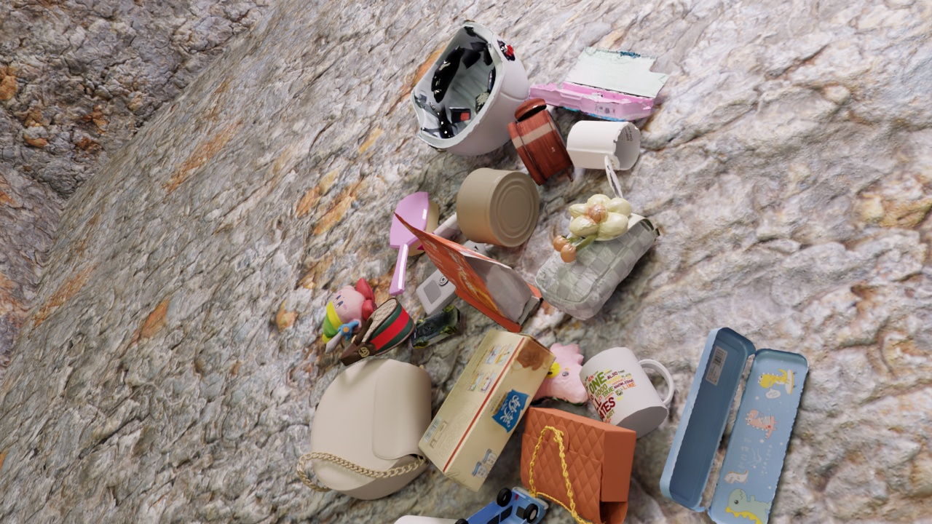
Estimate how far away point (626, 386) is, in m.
0.79
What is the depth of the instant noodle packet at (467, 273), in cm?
100.5
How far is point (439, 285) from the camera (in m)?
1.16
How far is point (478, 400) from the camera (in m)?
0.90
